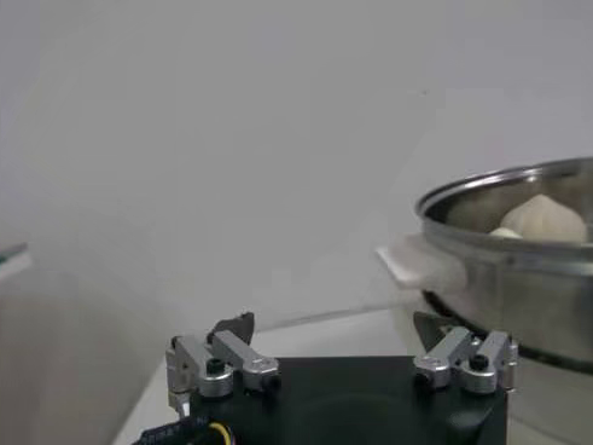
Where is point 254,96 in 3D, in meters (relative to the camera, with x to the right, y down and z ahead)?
(-0.060, -0.182, 0.578)

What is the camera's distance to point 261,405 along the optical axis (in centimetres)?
14.3

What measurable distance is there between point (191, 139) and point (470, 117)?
417 mm

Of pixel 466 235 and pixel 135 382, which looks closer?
pixel 466 235

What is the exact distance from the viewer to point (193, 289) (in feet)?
2.10

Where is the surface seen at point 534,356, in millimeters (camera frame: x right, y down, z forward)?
(137, 77, 220)

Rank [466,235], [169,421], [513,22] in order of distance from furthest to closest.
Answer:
[513,22], [169,421], [466,235]

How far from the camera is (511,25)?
55.4 cm

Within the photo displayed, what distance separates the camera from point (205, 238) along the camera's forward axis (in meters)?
0.62

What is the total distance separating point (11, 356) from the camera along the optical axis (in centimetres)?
66.5

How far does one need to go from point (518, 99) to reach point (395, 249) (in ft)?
1.38

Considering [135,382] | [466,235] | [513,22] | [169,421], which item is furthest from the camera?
[135,382]

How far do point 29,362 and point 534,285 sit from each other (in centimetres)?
75.8

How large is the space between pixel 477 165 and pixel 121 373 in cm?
67.1

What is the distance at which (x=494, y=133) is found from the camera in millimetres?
588

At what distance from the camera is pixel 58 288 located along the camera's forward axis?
2.102 ft

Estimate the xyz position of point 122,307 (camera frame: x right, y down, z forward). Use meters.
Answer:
(-0.279, 0.137, 0.648)

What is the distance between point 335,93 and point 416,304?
355 mm

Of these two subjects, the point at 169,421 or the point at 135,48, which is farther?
the point at 135,48

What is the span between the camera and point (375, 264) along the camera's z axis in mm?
632

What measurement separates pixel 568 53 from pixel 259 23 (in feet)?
1.48

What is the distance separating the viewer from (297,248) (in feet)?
2.06

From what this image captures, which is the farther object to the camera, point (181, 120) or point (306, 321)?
point (306, 321)
